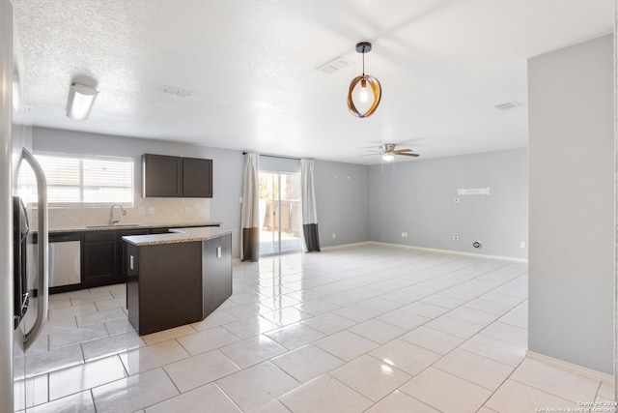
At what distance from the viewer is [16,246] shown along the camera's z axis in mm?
878

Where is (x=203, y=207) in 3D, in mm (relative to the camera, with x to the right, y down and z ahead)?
(-2187, 20, 6469)

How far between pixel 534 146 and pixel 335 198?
21.0ft

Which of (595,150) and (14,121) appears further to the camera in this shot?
(595,150)

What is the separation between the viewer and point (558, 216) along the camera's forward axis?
2.43 m

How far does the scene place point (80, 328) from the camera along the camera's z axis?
3.25 metres

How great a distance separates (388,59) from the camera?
2.63 meters

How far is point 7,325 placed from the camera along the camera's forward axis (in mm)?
756

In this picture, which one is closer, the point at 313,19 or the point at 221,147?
the point at 313,19

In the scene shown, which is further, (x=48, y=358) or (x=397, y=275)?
(x=397, y=275)

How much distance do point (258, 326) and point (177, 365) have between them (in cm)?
94

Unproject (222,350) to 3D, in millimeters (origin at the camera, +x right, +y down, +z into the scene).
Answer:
(-757, 1260, 2738)

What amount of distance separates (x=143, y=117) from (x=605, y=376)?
5.41m

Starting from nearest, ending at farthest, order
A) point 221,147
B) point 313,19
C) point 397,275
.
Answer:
point 313,19 < point 397,275 < point 221,147

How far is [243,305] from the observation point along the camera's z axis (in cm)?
395

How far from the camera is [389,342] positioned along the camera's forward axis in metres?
2.90

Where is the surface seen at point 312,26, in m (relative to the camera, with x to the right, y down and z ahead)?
(0.02, -1.23, 2.14)

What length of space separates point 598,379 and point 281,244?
20.8ft

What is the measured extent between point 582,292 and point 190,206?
19.6ft

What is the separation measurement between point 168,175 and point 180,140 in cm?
74

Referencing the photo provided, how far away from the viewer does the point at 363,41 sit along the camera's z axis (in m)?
2.32

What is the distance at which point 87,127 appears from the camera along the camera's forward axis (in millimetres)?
4812

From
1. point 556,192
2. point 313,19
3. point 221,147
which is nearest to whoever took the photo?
point 313,19
